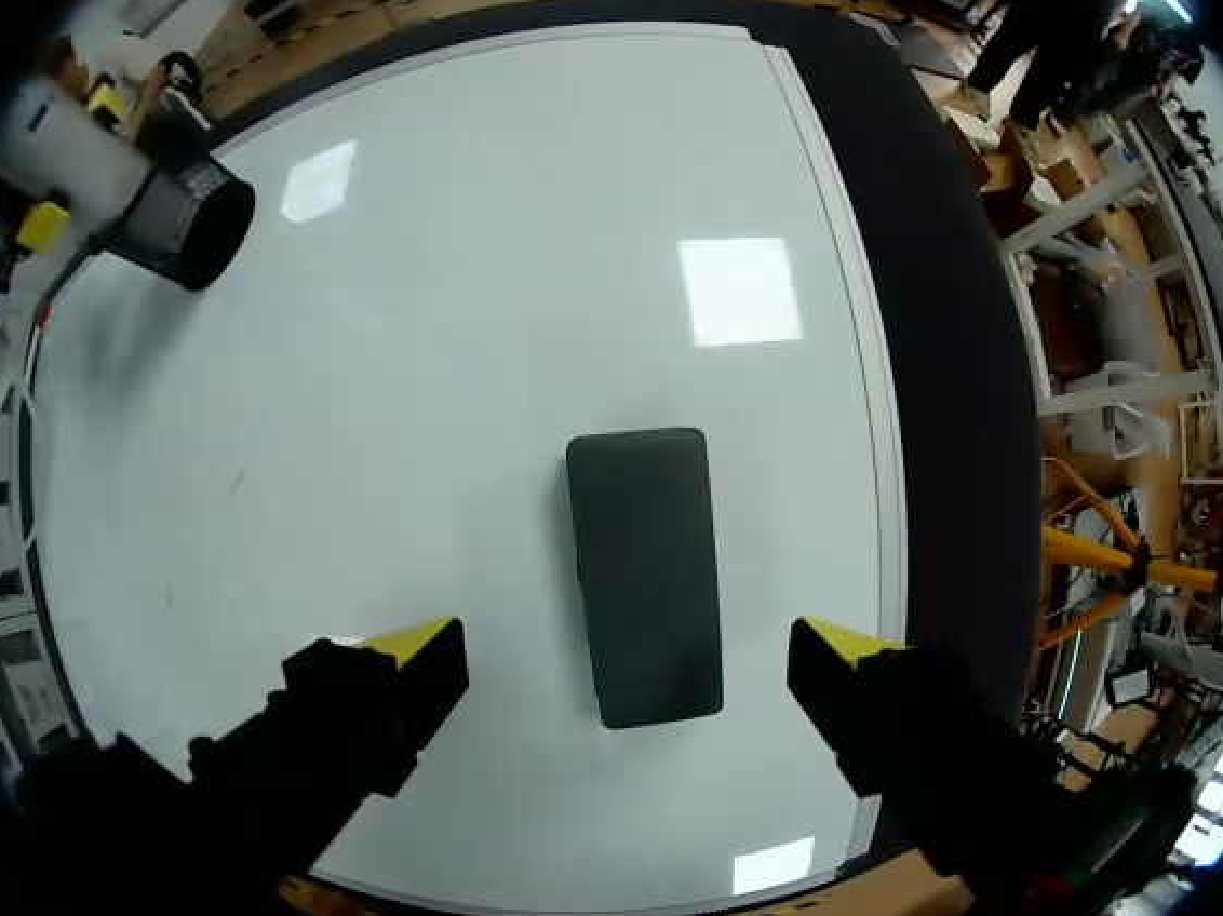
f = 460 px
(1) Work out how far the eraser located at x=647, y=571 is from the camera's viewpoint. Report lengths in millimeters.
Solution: roughly 148 mm
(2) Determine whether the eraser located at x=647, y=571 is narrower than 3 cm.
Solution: no
